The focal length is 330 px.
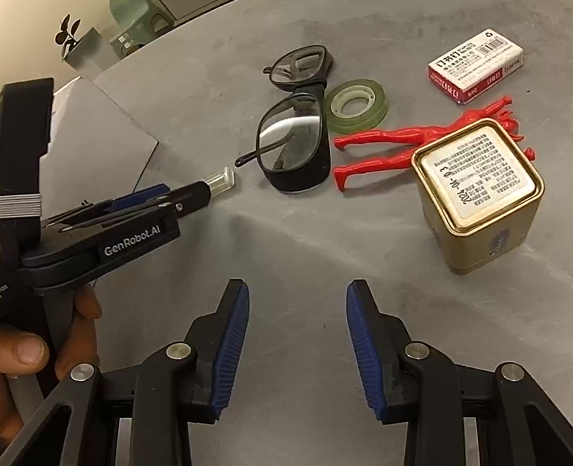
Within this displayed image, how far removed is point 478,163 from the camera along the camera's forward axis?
0.118m

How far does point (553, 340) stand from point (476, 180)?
0.091m

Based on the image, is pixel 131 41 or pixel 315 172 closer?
pixel 315 172

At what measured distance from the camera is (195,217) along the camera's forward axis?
10.31 inches

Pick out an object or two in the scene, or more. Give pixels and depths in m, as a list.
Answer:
- gold tin (481, 194): 0.113 m
- green tape roll (358, 106): 0.229 m
- red-and-white staple box (476, 66): 0.175 m

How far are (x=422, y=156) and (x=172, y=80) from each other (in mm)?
401

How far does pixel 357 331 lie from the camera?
103mm

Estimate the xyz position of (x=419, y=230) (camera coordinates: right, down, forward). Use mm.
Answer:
(73, 0, 172)

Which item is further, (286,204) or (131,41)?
(131,41)

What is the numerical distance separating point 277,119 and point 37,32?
10.444 feet

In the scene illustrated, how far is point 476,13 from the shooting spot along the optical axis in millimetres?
211

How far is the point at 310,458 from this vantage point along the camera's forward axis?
14.7 cm

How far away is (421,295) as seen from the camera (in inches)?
6.22

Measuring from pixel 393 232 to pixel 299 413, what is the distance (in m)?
0.114

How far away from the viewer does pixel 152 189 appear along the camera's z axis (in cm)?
24.6

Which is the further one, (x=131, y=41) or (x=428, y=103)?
(x=131, y=41)

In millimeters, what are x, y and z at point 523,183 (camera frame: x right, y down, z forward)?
(95, -18, 105)

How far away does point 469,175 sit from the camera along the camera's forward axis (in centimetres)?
11.9
